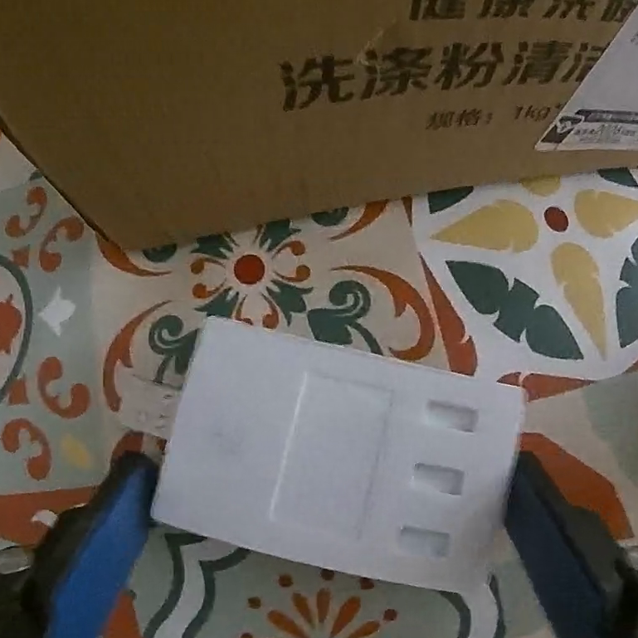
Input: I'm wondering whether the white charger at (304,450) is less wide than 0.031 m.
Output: no
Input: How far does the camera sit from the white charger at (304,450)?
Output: Depth: 0.106 m.
